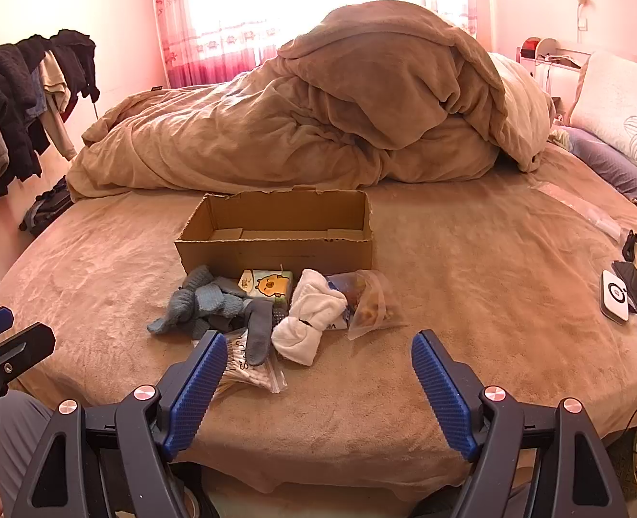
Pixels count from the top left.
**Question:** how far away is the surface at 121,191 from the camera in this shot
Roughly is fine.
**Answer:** Estimated at 687 mm.

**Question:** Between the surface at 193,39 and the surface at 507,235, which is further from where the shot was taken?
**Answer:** The surface at 193,39 is deeper.

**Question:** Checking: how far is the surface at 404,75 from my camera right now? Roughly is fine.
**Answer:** The surface at 404,75 sits about 374 mm away.

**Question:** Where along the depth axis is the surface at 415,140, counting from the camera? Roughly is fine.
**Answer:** I'd estimate 503 mm.

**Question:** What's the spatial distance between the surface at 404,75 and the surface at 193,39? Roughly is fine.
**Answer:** I'd say 2922 mm.

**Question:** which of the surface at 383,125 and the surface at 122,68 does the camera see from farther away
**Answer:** That's the surface at 122,68.

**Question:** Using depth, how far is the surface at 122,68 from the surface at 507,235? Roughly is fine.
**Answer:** Around 2950 mm.

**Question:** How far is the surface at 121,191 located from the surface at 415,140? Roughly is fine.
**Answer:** Best guess: 762 mm.

